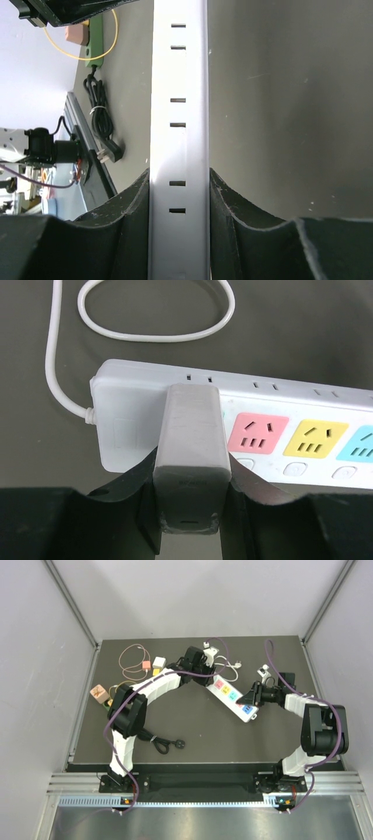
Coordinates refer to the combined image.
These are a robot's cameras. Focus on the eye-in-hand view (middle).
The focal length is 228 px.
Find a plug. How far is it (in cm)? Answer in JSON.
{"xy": [192, 432], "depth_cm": 10.0}
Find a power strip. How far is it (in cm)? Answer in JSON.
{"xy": [125, 417], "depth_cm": 13.9}
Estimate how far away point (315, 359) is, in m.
0.26
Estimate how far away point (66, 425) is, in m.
0.22
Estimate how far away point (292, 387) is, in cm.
14.3
